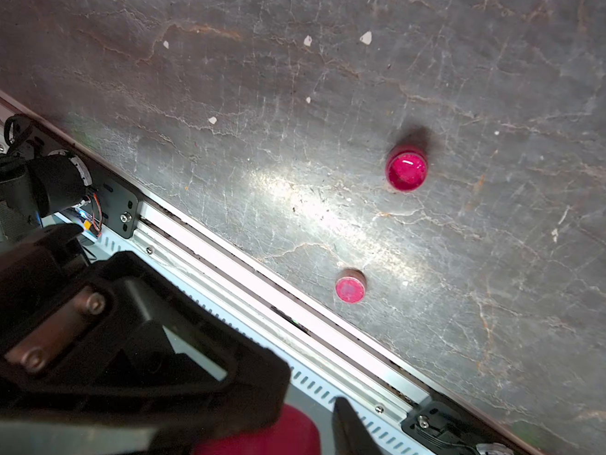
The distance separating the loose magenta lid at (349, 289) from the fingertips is 25.6 centimetres.
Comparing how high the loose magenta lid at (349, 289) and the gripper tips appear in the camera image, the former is higher.
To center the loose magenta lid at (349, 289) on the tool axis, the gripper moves 8.6 centimetres right and 10.5 centimetres down.
